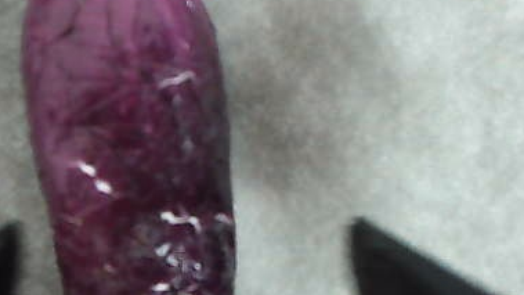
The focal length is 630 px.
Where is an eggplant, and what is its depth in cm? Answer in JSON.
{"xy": [134, 238], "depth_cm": 11.0}
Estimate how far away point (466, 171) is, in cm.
15.6
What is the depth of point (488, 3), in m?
0.156
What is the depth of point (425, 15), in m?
0.154
